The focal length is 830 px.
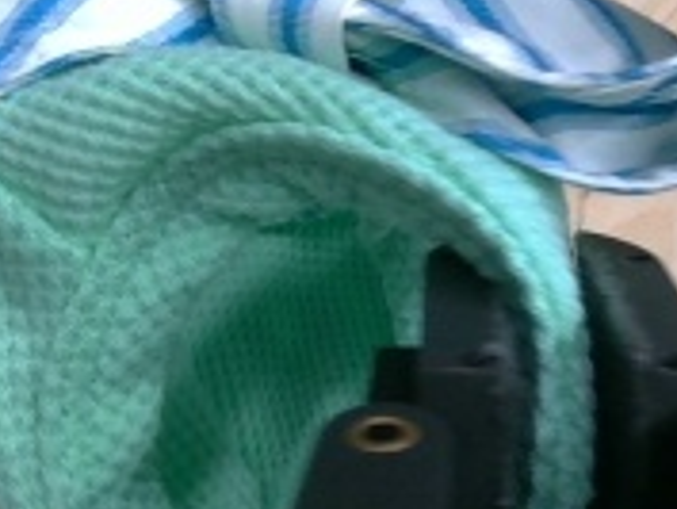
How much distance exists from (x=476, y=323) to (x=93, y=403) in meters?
0.047

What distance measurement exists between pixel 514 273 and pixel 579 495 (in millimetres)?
24

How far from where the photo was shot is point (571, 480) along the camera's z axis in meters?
0.081

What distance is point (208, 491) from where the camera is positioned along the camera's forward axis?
0.387ft

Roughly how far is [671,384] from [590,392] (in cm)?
1.3

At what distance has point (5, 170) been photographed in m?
0.102

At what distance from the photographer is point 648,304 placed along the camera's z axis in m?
0.085

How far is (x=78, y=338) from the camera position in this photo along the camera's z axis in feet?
0.329

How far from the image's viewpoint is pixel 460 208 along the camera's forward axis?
92 mm

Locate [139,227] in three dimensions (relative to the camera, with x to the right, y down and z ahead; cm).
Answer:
(-2.2, -0.3, 10.0)

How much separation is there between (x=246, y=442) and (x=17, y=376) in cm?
3.3

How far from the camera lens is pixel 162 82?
0.097 meters

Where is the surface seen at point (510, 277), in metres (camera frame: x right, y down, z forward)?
(0.019, 0.002, 0.089)

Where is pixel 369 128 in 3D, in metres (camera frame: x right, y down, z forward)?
(0.004, -0.014, 0.094)

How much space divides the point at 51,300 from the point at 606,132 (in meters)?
0.070

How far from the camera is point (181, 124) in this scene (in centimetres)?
9.7

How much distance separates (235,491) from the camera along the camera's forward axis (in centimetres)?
12.0
